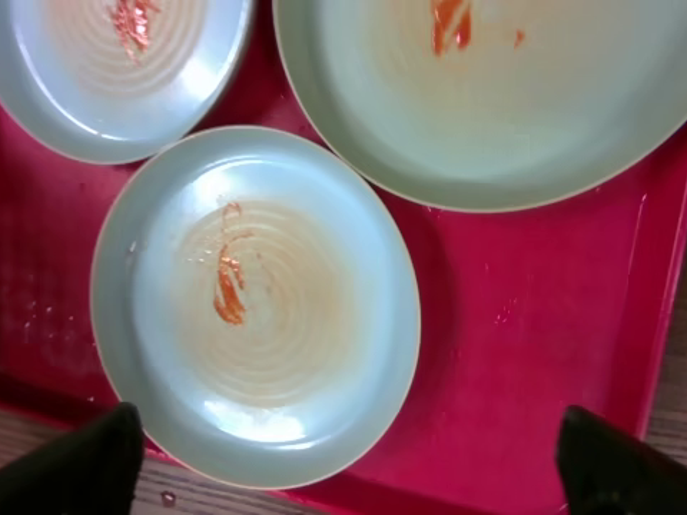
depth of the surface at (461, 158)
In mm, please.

That's 210 mm.

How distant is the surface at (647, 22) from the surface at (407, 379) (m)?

Estimated: 0.179 m.

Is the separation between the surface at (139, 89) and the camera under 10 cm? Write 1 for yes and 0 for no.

0

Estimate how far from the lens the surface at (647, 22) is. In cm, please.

Close to 17.9 cm.

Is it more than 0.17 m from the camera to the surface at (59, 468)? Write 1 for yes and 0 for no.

0

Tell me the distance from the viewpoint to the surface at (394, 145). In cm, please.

The depth is 21.6 cm.

